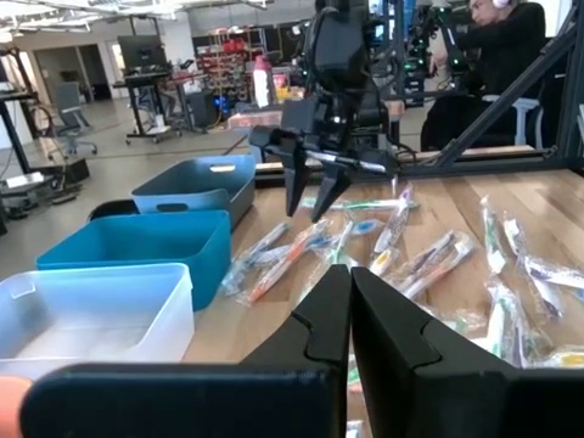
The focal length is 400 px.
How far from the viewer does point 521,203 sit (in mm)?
573

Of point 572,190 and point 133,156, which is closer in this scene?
point 572,190

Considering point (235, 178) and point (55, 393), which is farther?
point (235, 178)

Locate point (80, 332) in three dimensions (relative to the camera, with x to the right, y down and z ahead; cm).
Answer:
(-21.6, 11.7, 41.4)

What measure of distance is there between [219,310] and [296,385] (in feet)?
1.322

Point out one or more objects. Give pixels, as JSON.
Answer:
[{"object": "seated person", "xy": [506, 49]}]

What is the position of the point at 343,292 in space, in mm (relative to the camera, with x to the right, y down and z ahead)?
(11, 16, 86)

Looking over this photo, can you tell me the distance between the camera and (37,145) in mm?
4864

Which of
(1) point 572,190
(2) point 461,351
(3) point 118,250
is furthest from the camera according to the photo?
(1) point 572,190

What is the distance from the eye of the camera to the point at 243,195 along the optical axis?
0.641 meters

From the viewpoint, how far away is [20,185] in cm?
374.9

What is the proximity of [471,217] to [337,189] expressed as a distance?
0.219 metres

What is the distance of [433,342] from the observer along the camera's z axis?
64mm

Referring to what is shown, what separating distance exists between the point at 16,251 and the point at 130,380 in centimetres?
349.8

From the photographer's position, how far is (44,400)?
0.117ft

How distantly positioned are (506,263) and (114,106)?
5.713m

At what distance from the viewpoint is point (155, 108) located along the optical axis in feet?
16.515

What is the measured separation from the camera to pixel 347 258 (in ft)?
1.588
